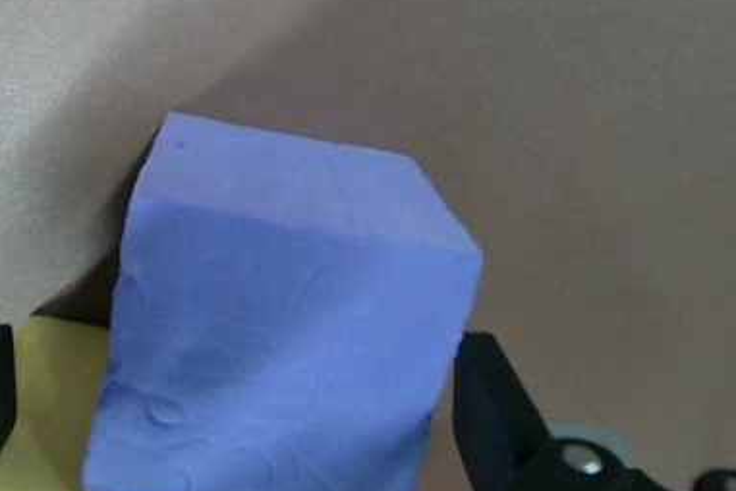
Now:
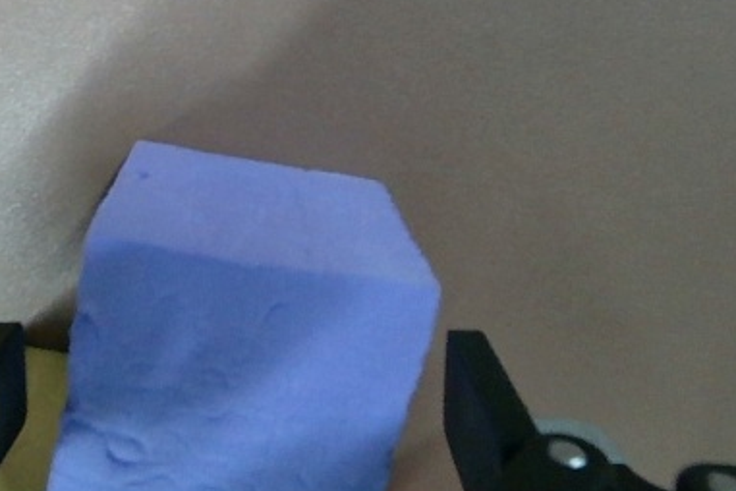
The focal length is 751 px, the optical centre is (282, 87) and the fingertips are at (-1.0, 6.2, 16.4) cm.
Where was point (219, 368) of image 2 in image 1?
[261, 331]
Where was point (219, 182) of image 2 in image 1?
[254, 152]
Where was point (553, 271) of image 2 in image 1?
[580, 249]
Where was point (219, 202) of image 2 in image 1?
[256, 170]
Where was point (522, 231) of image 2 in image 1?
[550, 208]
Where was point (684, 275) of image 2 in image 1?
[707, 257]
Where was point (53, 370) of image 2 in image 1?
[83, 342]
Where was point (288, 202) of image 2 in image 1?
[323, 172]
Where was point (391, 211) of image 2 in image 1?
[425, 183]
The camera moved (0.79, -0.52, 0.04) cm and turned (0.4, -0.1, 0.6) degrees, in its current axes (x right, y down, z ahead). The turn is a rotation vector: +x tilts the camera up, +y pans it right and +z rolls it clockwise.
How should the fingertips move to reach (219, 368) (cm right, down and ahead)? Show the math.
In image 1: (261, 331)
Lens distortion: small
With the camera's turn undone = (261, 331) rotated by (-0.4, 0.1, -0.6) degrees = (265, 337)
Parallax in x = 265 − 219 = 46 px
Pixels from centre = 265 − 282 = -17 px
Depth = (focal length × move right − pixels from centre × move ahead) ÷ parallax = (751 × 0.79 − (-17) × 0.04) ÷ 46 = (593.29 − (-0.68)) ÷ 46 = 593.97 ÷ 46 = 12.9 cm
Right of the camera = (x − centre x) × depth ÷ focal length = (219 − 282) × 12.9 ÷ 751 = -1.1 cm
Down from the camera = (y − centre y) × depth ÷ focal length = (368 − 87) × 12.9 ÷ 751 = 4.8 cm
Offset = (right, down, depth) − fingertips = (-1.1, 4.8, 12.9) − (-1.0, 6.2, 16.4) = (-0.1, -1.4, -3.5) cm
Between the fingers? maybe
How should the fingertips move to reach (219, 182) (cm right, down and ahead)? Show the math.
In image 1: (254, 152)
Lens distortion: small
With the camera's turn undone = (254, 152) rotated by (-0.4, 0.1, -0.6) degrees = (256, 158)
Parallax in x = 256 − 219 = 37 px
Pixels from centre = 256 − 282 = -26 px
Depth = (focal length × move right − pixels from centre × move ahead) ÷ parallax = (751 × 0.79 − (-26) × 0.04) ÷ 37 = (593.29 − (-1.04)) ÷ 37 = 594.33 ÷ 37 = 16.1 cm
Right of the camera = (x − centre x) × depth ÷ focal length = (219 − 282) × 16.1 ÷ 751 = -1.4 cm
Down from the camera = (y − centre y) × depth ÷ focal length = (182 − 87) × 16.1 ÷ 751 = 2.0 cm
Offset = (right, down, depth) − fingertips = (-1.4, 2.0, 16.1) − (-1.0, 6.2, 16.4) = (-0.4, -4.2, -0.3) cm
Between the fingers? no
